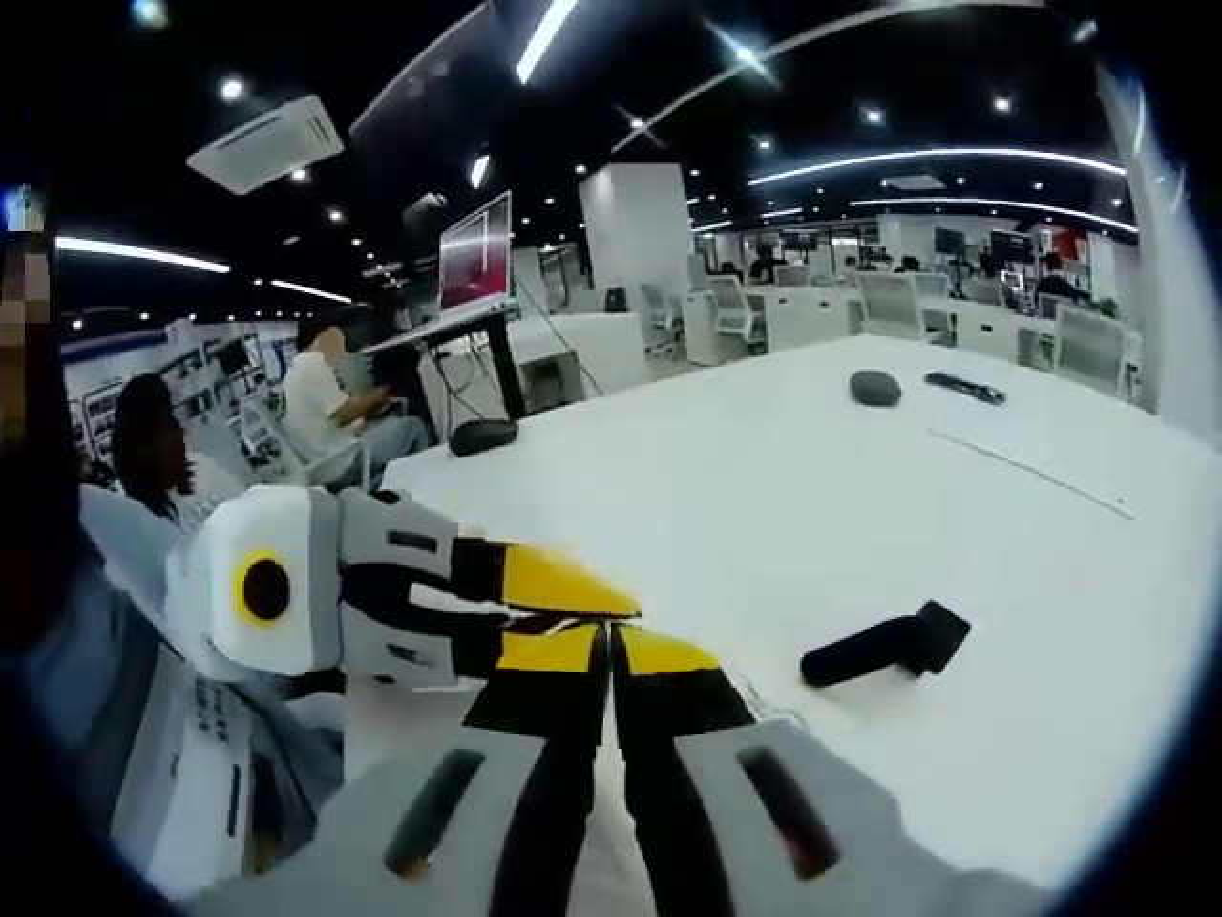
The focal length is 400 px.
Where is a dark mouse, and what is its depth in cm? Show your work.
Location: (472, 438)
Endpoints: (449, 445), (516, 423)
Apparent size = √((516 − 449)² + (445 − 423)²) = 71 px
Actual size ≈ 9.6 cm
Depth = focal length × actual size ÷ apparent size = 400 × 9.6 ÷ 71 = 54.1 cm
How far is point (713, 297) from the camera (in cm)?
323.4
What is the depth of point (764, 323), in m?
2.829
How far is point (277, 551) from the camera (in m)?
0.112
